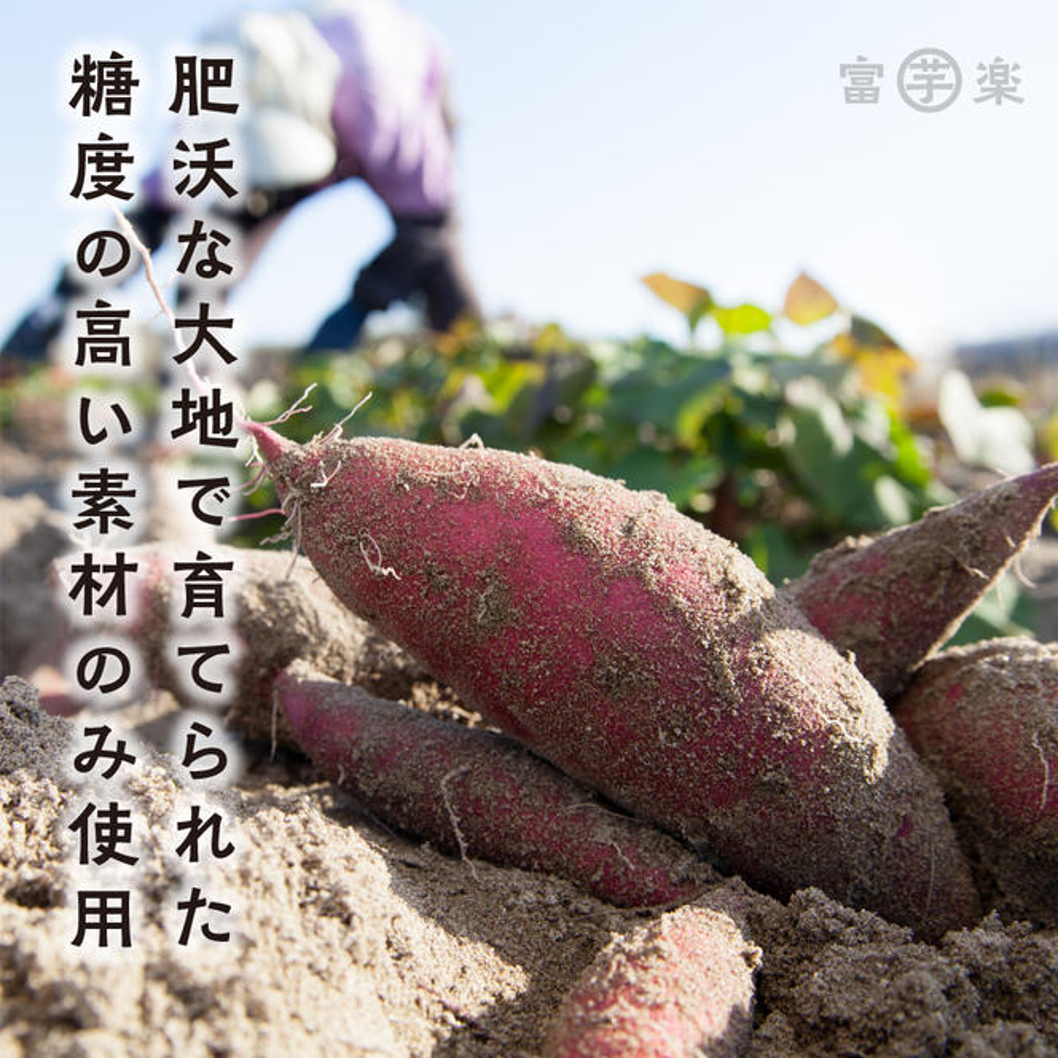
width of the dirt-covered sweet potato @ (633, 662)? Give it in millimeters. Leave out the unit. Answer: 62
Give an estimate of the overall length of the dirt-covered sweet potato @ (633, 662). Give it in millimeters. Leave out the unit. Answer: 190
